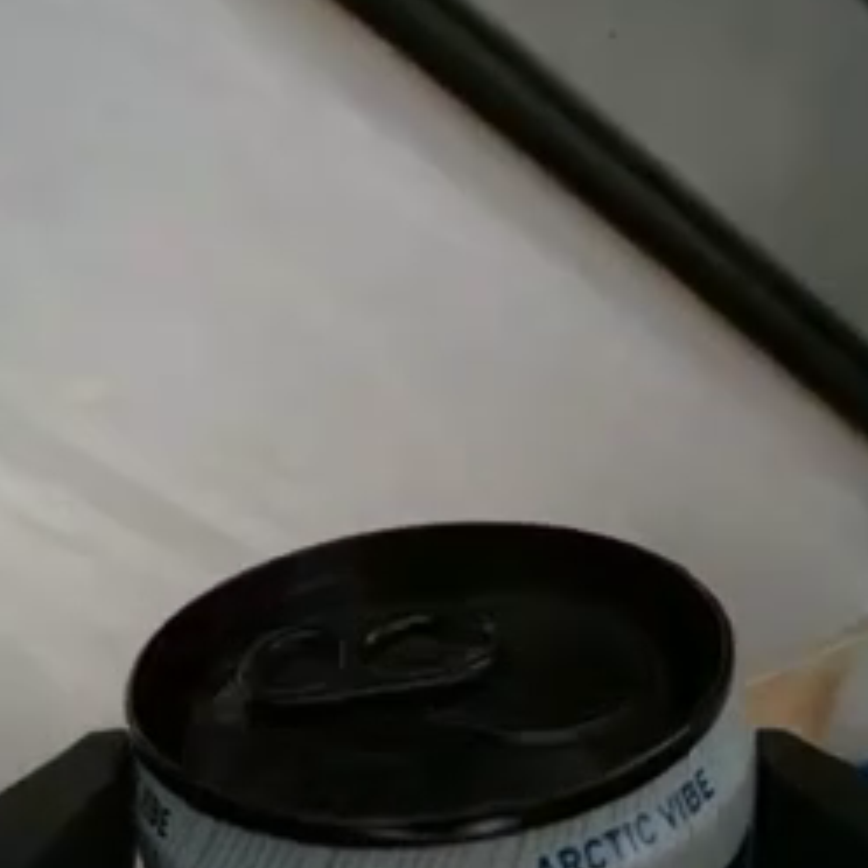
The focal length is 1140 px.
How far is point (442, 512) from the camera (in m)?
0.379
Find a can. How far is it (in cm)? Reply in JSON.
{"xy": [449, 750], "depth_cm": 9.3}
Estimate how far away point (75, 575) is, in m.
0.331
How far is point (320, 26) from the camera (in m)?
0.370
